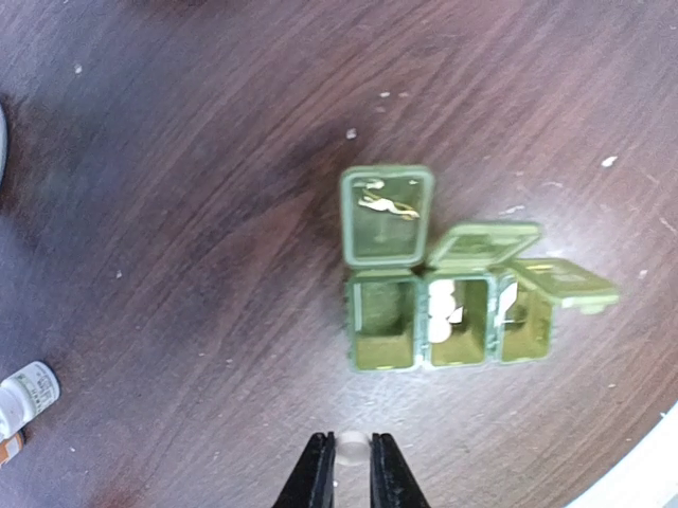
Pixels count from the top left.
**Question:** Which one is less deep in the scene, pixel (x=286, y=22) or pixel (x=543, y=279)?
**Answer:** pixel (x=543, y=279)

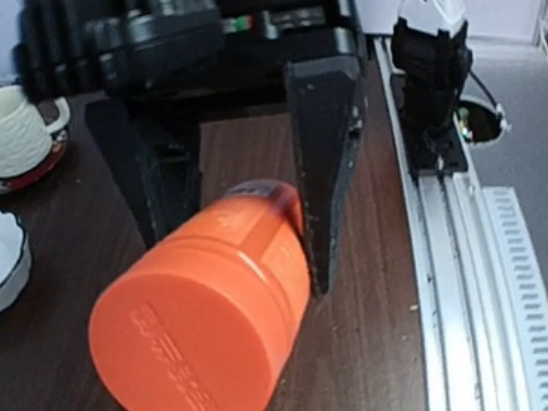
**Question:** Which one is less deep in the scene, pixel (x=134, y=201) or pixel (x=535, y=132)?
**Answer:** pixel (x=134, y=201)

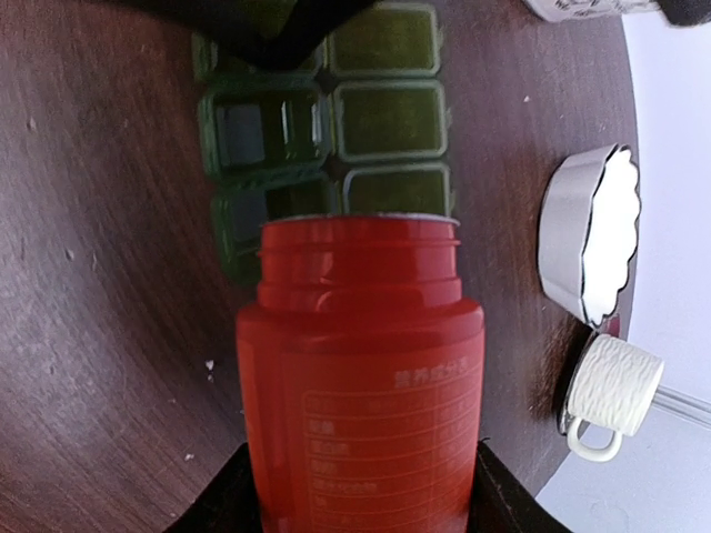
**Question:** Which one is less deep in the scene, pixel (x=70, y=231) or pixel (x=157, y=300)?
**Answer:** pixel (x=70, y=231)

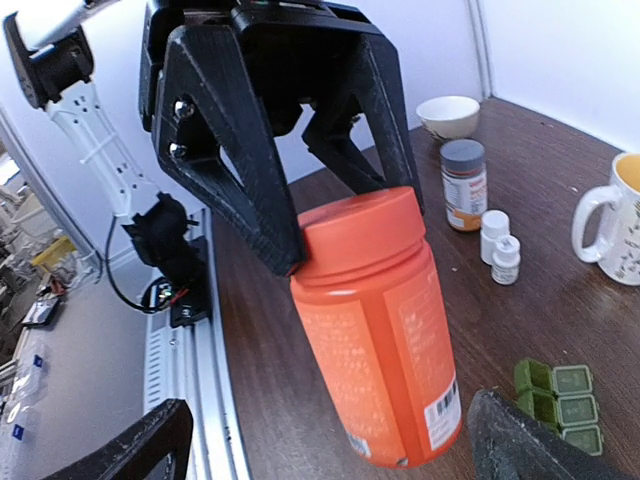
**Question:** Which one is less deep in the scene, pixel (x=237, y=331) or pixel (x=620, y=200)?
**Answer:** pixel (x=620, y=200)

